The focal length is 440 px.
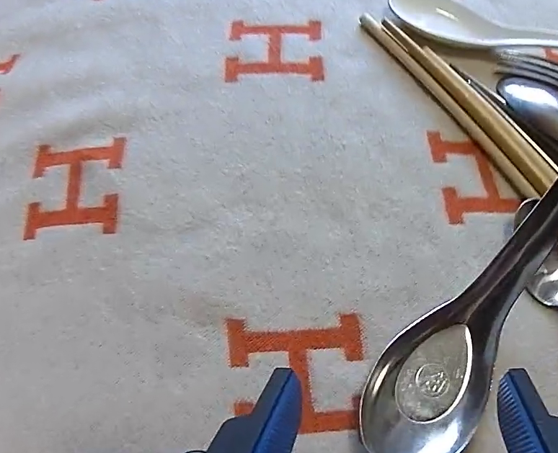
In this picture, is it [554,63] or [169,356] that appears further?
[554,63]

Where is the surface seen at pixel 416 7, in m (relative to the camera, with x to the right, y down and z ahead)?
(0.065, -0.118, 0.207)

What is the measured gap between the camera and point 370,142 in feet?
0.584

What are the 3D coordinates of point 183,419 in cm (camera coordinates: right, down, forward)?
(-3.4, 6.2, 13.5)

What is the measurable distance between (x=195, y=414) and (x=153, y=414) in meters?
0.015

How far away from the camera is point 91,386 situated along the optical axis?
0.460ft

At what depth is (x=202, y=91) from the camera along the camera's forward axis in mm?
191

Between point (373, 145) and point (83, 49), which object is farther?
point (83, 49)

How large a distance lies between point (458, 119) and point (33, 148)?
0.638 ft

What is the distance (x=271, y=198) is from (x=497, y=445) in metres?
0.123

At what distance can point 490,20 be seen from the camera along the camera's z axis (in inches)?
7.97

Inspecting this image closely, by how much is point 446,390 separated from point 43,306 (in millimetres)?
152

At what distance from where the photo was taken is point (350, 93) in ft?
0.622

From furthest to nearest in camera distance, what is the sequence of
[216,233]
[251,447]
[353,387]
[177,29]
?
1. [177,29]
2. [216,233]
3. [353,387]
4. [251,447]

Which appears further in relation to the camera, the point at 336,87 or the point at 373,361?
the point at 336,87

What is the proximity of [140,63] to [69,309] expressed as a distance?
118mm

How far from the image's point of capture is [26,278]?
0.157m

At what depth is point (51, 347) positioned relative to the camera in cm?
14.6

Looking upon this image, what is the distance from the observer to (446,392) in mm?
134

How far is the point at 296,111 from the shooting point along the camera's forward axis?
185mm

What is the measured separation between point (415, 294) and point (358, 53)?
120 mm

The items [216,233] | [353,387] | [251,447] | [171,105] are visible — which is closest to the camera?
[251,447]

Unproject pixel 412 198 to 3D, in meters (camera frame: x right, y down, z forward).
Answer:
(0.051, -0.011, 0.167)
